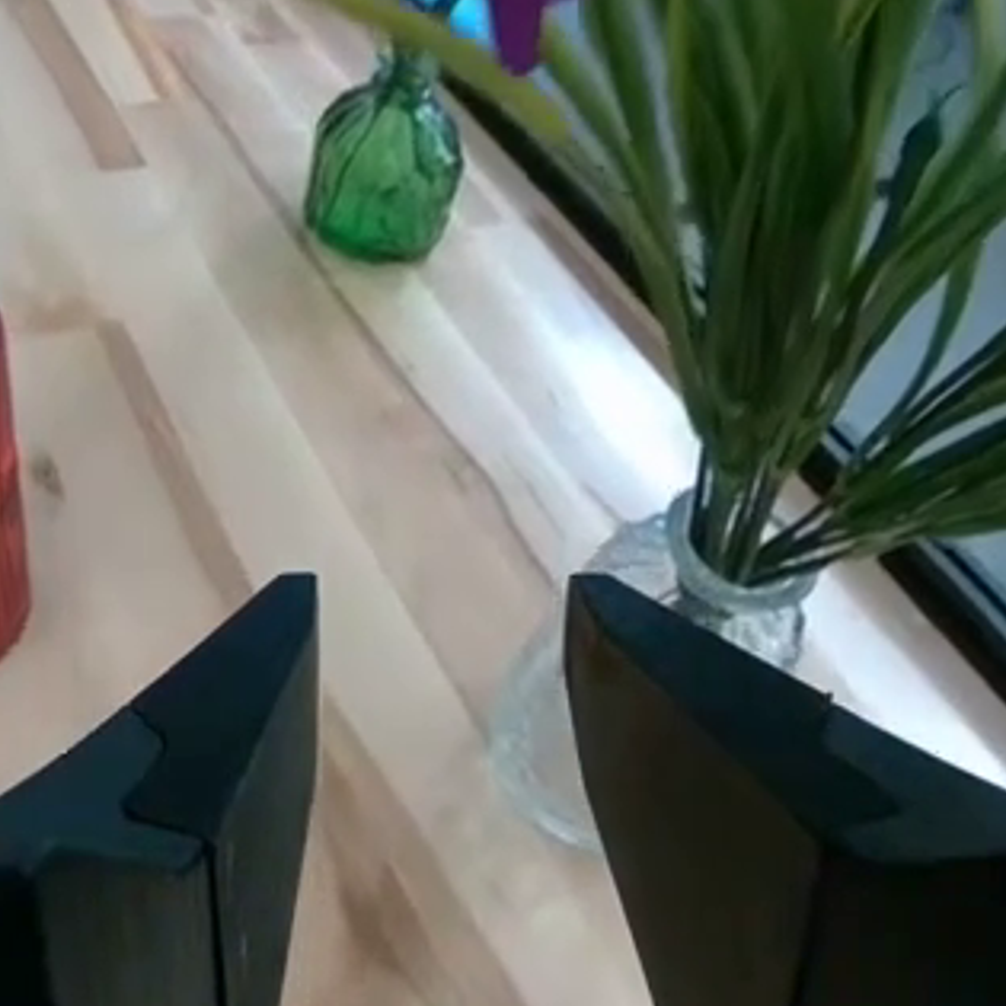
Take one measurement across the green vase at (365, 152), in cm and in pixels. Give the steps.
Real span ≈ 6.4 cm
Edges: (313, 144), (461, 168)
Apparent span = √((461 - 313)² + (168 - 144)²) = 150 px
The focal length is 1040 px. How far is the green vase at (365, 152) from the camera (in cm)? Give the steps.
Depth = focal length · real span / apparent span = 1040 · 6.4 / 150 = 44.4 cm
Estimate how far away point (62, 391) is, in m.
0.378
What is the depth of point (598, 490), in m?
0.395
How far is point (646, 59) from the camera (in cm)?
14.3
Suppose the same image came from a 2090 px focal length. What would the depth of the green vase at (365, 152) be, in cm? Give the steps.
Depth = focal length · real span / apparent span = 2090 · 6.4 / 150 = 89.2 cm
